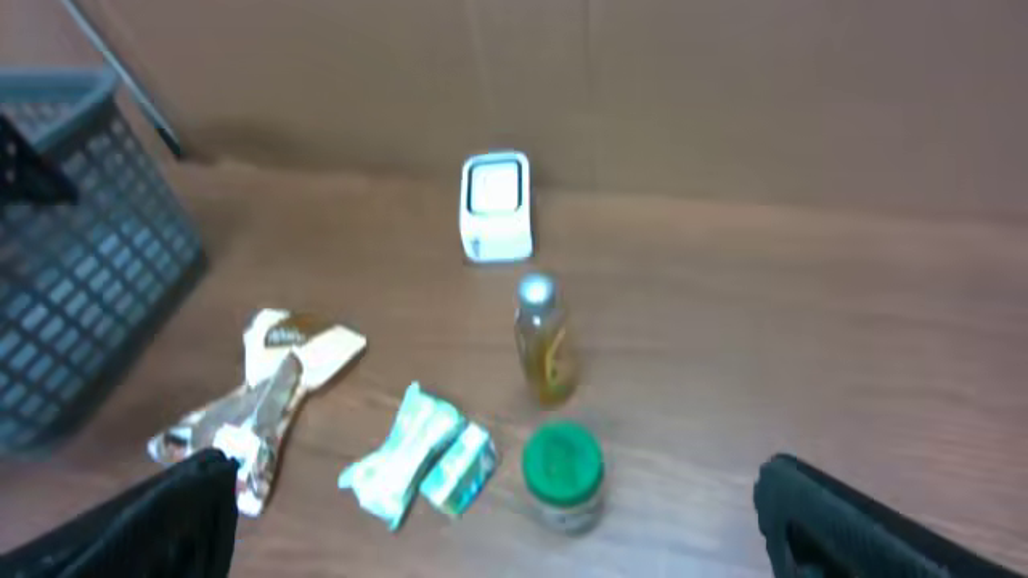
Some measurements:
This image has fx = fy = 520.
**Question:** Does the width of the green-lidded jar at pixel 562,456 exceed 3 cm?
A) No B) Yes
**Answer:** B

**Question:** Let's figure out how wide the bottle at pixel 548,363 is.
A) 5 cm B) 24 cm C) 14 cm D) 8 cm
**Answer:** A

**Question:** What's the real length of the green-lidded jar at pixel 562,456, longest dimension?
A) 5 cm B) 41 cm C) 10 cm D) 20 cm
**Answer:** C

